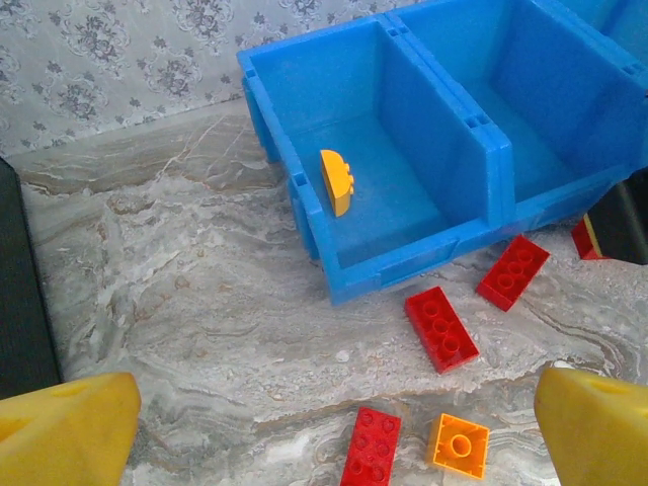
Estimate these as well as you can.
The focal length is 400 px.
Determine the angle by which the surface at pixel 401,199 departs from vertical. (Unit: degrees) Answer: 90 degrees
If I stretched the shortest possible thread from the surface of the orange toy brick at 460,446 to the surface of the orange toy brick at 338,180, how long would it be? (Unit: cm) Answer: 20 cm
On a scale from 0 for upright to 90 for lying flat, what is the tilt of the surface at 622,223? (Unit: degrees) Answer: 7 degrees
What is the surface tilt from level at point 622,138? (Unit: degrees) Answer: 87 degrees
